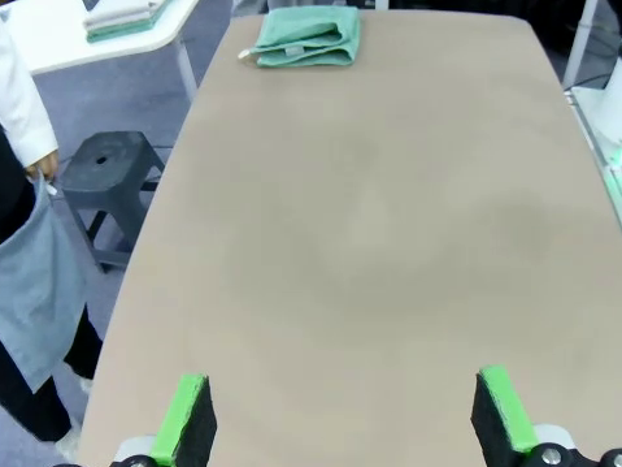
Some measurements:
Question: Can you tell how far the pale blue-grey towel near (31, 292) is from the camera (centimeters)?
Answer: about 66.8 cm

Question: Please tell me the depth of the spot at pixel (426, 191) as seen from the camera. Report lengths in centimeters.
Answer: about 56.0 cm

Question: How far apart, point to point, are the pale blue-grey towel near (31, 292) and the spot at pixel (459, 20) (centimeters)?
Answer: about 90.7 cm

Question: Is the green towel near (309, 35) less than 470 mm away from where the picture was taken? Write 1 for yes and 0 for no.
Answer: 0

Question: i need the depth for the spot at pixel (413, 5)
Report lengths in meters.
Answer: about 2.427 m

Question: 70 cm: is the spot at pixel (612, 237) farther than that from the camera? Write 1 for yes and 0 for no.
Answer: 0

